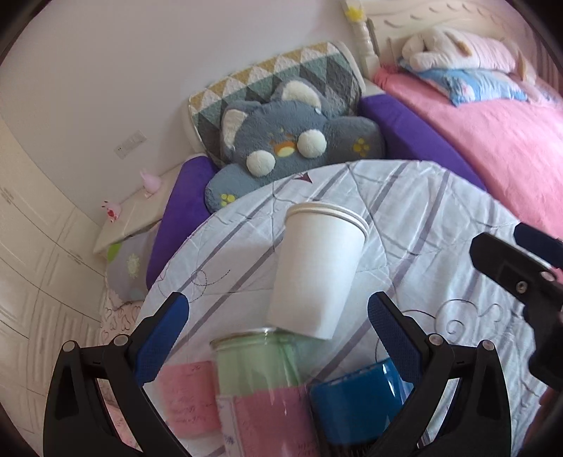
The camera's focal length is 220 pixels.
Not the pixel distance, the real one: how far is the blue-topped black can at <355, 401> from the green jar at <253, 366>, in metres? Approximately 0.066 metres
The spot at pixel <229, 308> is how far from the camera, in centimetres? Approximately 21.5 centimetres
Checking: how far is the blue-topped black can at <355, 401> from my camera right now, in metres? Approximately 0.084 metres
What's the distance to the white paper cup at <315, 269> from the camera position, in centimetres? Approximately 14.9 centimetres
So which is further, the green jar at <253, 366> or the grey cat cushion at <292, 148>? The grey cat cushion
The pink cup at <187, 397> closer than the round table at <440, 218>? Yes
